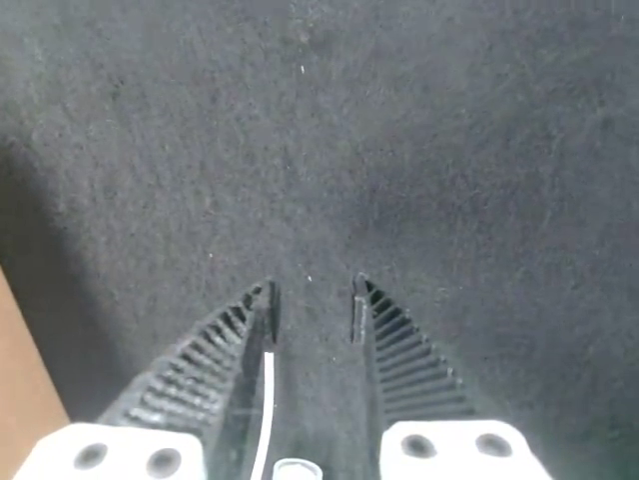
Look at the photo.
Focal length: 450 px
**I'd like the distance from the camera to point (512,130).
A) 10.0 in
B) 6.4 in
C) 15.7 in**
B

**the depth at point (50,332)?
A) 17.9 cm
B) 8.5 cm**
A

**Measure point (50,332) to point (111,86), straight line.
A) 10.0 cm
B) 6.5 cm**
A

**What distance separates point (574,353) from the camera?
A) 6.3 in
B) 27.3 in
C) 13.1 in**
A

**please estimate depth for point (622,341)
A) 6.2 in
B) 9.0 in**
A

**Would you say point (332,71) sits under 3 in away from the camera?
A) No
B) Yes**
A

